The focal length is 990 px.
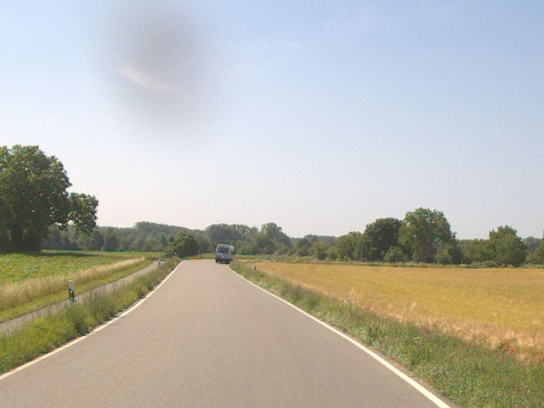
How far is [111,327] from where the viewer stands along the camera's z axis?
24.6 meters

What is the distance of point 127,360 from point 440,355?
5273 millimetres

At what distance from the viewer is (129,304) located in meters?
32.9

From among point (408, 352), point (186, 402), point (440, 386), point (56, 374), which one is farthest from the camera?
point (408, 352)

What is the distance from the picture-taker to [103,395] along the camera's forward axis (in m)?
12.2

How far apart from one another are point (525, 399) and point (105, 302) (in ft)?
62.4

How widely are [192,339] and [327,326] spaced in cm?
597

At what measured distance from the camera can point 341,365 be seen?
51.4ft

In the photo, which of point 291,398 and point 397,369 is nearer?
point 291,398

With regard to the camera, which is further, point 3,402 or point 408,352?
point 408,352

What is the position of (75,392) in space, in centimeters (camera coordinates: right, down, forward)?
(-247, 227, 1253)

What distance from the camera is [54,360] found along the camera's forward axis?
16.8 m

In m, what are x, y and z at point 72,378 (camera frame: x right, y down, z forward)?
(-2.80, 2.35, 14.08)

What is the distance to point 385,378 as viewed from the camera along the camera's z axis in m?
13.8

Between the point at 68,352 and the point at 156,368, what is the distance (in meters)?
3.46

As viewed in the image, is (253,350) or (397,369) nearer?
(397,369)

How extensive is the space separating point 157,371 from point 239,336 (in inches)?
276

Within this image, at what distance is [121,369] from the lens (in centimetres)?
1528

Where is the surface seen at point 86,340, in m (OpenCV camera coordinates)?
(-3.86, 2.71, 20.85)

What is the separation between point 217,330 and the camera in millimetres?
23531

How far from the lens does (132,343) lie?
20.0 m

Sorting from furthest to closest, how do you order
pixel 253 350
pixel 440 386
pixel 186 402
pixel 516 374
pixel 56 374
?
pixel 253 350 > pixel 56 374 > pixel 516 374 > pixel 440 386 > pixel 186 402

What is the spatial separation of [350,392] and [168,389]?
2.31m
